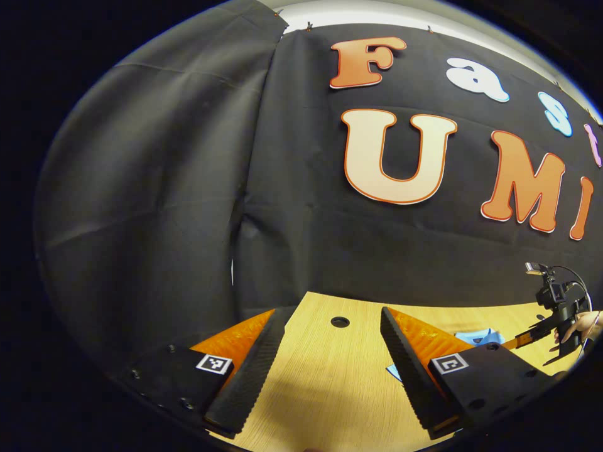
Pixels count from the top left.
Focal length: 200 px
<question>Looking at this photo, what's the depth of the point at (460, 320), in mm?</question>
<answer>421 mm</answer>
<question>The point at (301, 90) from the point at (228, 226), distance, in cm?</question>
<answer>52.9 cm</answer>
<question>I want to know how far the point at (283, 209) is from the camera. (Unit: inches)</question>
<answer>23.1 in</answer>
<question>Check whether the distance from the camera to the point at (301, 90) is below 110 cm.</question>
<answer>Yep</answer>
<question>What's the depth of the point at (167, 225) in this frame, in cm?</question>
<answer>39.2 cm</answer>
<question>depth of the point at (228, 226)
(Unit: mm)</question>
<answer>502 mm</answer>
